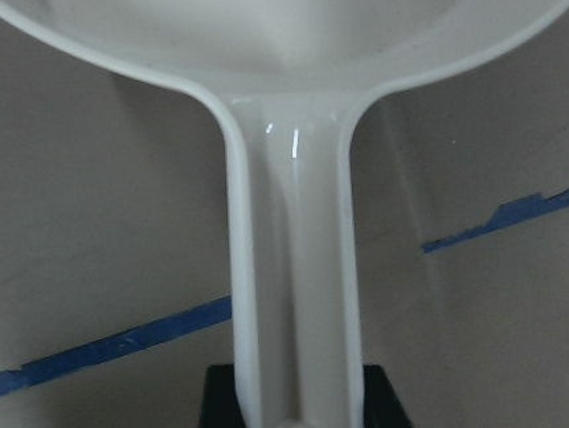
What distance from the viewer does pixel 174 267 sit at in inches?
10.41

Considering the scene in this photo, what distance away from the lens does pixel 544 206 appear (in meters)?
0.29

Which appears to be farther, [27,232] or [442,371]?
[442,371]

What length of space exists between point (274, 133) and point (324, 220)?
0.95 inches

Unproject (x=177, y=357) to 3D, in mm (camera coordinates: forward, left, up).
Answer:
(267, 46, -62)

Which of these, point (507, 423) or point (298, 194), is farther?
point (507, 423)

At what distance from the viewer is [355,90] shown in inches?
5.90

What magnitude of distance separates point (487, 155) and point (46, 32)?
7.96 inches

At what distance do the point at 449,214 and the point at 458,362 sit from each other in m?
0.07

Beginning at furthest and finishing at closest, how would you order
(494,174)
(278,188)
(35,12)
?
(494,174)
(35,12)
(278,188)

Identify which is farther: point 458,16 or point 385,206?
point 385,206

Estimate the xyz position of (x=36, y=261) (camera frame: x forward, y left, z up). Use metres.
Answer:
(0.256, 0.105, -0.020)

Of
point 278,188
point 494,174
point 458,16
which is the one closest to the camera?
point 278,188

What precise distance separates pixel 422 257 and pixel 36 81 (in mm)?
185

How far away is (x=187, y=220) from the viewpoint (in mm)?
264

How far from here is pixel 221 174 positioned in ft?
0.87

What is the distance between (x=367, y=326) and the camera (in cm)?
27.8

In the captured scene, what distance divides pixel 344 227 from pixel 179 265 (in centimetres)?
13.6

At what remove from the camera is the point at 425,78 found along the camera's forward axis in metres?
0.16

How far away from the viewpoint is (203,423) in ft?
0.43

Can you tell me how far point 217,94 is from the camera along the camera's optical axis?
145 millimetres

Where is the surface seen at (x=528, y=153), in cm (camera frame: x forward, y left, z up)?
(28.3, -11.0, 2.8)

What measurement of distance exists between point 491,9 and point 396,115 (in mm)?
88
